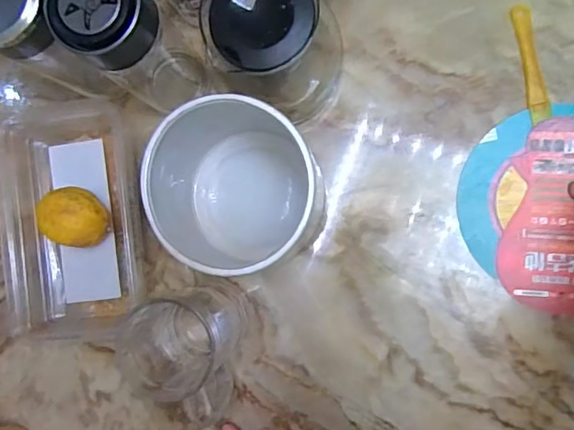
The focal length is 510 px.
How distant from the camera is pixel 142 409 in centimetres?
50.8

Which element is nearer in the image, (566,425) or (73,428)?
(566,425)

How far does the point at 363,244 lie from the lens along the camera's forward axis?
1.582ft

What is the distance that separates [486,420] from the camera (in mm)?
465

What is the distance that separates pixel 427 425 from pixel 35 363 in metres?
0.400

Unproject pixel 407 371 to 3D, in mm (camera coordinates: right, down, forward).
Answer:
(115, 149, 478)

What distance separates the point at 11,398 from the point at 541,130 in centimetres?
59.4

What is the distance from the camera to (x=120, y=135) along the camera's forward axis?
0.450 metres

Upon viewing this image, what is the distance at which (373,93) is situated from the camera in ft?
1.609

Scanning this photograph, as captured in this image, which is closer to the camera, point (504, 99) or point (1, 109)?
point (504, 99)

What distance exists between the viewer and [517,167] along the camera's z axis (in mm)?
472

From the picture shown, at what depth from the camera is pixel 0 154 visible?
0.453 meters

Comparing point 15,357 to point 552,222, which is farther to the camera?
point 15,357

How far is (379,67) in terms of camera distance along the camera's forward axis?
491mm

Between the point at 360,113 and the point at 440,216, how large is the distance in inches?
4.85

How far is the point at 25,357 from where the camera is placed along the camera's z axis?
0.520 meters

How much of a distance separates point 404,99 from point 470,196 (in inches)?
4.36

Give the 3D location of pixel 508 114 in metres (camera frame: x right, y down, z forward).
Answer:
(0.206, -0.093, 0.475)

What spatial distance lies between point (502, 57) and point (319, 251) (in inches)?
9.75

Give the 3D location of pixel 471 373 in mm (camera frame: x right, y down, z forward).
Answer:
(172, 149, 469)

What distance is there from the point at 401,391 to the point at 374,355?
42mm
